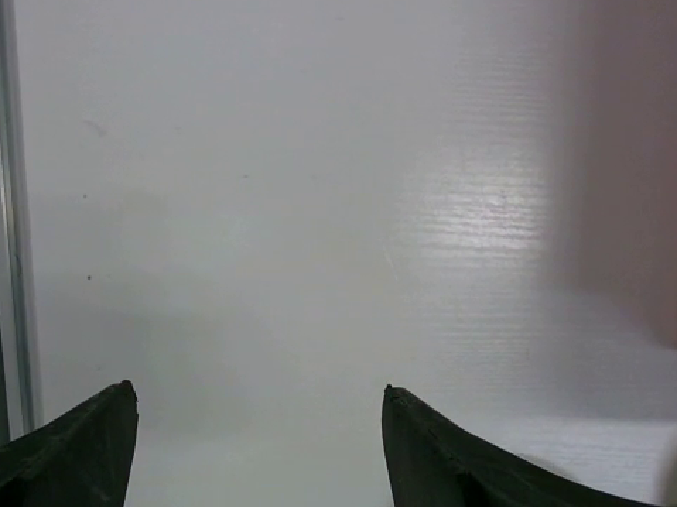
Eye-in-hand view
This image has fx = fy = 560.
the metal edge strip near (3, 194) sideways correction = 16 centimetres left
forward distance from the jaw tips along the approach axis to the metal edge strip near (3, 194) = 18 centimetres
